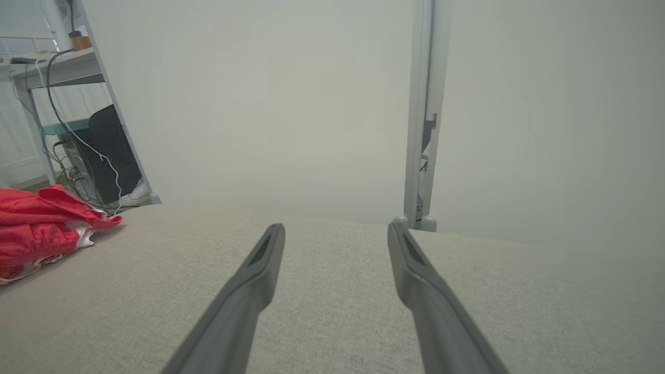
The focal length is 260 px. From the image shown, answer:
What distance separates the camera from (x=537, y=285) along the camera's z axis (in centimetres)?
27.3

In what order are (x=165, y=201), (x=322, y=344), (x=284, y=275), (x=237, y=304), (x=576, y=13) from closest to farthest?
(x=237, y=304)
(x=322, y=344)
(x=284, y=275)
(x=576, y=13)
(x=165, y=201)

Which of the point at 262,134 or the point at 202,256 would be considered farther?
the point at 262,134

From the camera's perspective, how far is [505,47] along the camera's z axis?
47.4 cm

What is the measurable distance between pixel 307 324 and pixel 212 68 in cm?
72.9

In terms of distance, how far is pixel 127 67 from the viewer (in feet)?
2.558

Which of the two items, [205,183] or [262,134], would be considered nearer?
[262,134]

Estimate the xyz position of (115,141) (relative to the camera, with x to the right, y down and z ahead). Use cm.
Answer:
(-122.7, -38.4, 141.8)

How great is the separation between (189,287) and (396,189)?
52.2 centimetres

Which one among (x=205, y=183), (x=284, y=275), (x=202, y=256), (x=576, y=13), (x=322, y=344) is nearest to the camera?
(x=322, y=344)

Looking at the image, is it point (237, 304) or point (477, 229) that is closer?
point (237, 304)

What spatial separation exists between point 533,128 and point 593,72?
13.0cm

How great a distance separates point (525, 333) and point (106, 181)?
207.3 centimetres

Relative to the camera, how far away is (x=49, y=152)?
1415 mm

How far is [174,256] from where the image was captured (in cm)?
36.2

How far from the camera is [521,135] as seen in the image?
0.527 m

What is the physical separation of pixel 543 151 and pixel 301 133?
56.1 cm

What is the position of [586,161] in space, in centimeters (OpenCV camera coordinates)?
(52.3, -9.7, 50.3)

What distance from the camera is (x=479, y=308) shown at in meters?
0.247

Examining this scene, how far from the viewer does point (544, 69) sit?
0.466m

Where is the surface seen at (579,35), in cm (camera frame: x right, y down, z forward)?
(44.2, -31.0, 42.6)

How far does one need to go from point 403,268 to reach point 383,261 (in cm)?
24.9

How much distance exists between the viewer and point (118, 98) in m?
0.845
